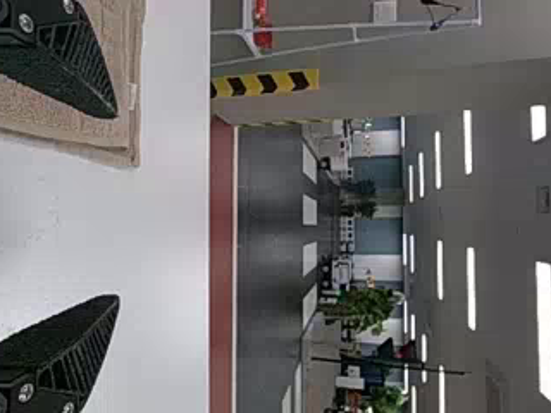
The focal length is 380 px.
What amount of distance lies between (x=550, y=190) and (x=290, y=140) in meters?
3.193

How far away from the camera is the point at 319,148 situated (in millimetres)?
8304

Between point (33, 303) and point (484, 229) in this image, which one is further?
point (484, 229)

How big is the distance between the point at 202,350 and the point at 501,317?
5.245 m

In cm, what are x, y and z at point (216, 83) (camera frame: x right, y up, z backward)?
(-36.7, 75.9, -228.6)

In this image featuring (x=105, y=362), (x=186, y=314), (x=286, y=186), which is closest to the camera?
(x=105, y=362)

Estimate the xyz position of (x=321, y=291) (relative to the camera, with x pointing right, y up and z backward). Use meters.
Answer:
(1.105, -2.076, -9.162)

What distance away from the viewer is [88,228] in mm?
317

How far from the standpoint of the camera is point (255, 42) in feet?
6.748

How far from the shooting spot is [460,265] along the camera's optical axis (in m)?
6.724

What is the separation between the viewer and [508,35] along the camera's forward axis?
190.4 centimetres

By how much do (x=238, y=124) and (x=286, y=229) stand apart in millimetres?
2493

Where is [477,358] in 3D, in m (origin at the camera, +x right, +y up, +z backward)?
(3.025, -2.282, -5.657)

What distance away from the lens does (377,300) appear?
8.860 m

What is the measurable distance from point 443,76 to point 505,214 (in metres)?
3.225

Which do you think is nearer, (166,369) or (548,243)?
(166,369)

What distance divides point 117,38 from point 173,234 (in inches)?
8.91

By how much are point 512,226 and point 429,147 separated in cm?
472.5

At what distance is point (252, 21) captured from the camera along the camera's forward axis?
2008 millimetres

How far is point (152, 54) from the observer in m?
0.415

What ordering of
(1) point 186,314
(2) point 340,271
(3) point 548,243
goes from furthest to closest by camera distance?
(2) point 340,271 > (3) point 548,243 > (1) point 186,314

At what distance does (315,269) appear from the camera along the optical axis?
8.326 metres

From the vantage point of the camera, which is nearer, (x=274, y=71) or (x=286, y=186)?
(x=274, y=71)
